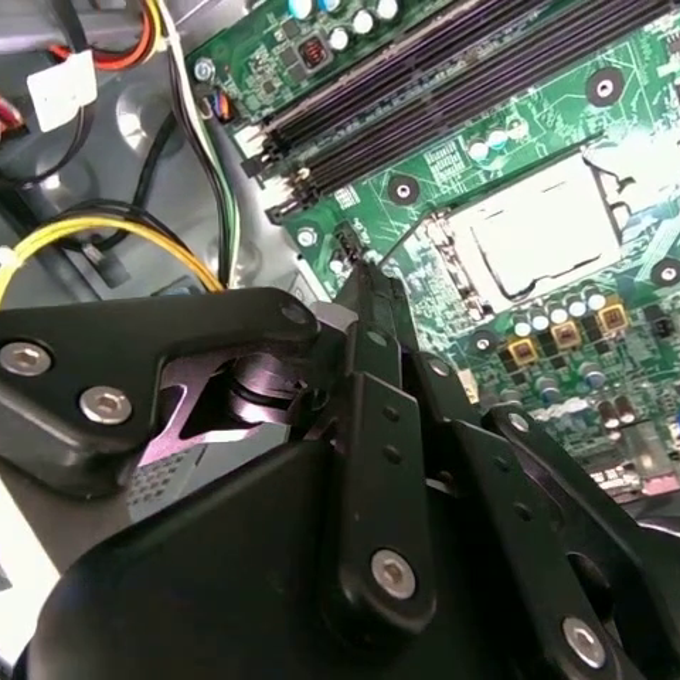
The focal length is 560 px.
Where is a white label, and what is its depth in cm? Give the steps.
Location: (61, 88)
Opposite edges: (54, 66), (77, 113)
Size in pixels = √((77 - 54)² + (113 - 66)²) = 52 px
Physical size ≈ 1.3 cm
Distance from the camera = focal length · physical size / size in pixels = 560 · 1.3 / 52 = 14.0 cm
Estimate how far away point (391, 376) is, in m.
0.110
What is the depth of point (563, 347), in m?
0.229
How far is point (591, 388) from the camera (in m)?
0.245
